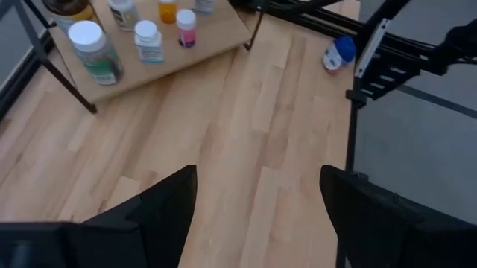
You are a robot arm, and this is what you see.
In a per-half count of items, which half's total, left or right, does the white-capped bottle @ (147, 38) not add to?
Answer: Right
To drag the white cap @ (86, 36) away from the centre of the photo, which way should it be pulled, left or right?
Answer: Left
